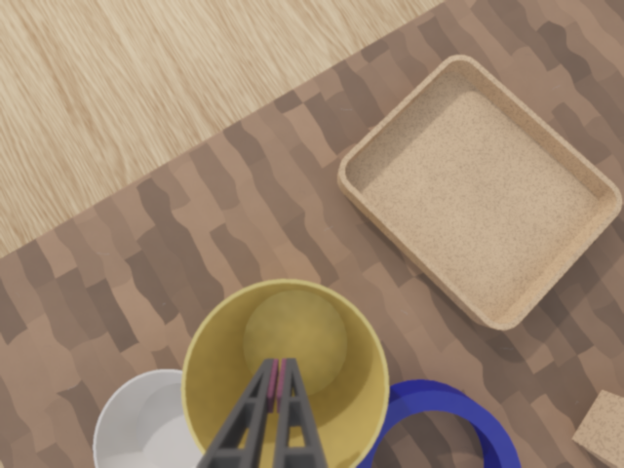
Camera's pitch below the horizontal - 82°
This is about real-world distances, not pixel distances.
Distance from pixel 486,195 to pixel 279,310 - 160 mm
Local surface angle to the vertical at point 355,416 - 3°
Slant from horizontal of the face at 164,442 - 0°
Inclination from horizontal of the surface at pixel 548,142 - 90°
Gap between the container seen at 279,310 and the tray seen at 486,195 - 57 mm
